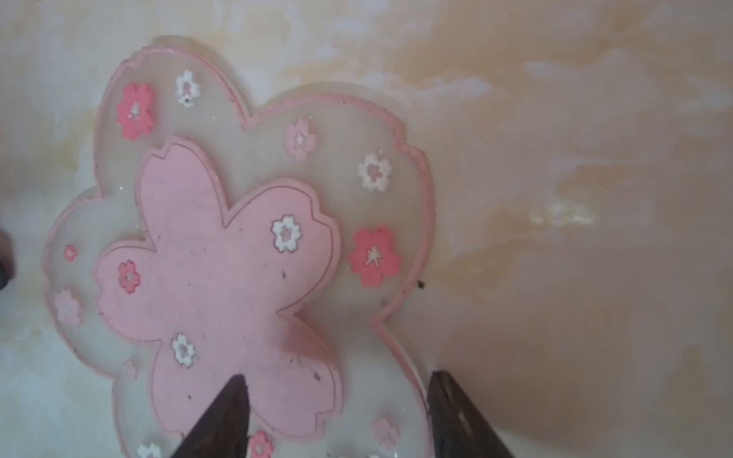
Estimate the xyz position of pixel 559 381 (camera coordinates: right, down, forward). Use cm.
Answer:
(4.7, 3.5, 9.6)

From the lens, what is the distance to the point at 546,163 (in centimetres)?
8.7

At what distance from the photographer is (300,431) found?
118 mm

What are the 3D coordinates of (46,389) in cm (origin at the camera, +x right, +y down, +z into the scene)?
(-13.7, 6.4, 14.7)

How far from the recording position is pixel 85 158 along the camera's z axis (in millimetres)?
122

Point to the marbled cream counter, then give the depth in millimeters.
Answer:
(593, 54), 81 millimeters

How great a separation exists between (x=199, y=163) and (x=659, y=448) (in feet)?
0.463

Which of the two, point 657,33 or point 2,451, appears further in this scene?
point 2,451

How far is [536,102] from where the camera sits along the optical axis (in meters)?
0.086

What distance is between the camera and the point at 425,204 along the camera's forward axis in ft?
0.314

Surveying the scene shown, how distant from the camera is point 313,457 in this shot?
0.118 m

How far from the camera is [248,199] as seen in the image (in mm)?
108

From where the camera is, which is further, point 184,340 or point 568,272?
point 184,340

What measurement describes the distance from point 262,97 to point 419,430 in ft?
0.333

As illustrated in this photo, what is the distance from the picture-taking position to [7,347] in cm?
14.9

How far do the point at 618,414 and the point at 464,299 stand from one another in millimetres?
42

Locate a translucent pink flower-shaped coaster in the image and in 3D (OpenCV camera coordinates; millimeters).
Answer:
(231, 267), at (-45, 11, 114)

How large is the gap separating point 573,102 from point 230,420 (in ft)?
0.340

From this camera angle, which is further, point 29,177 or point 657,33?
point 29,177
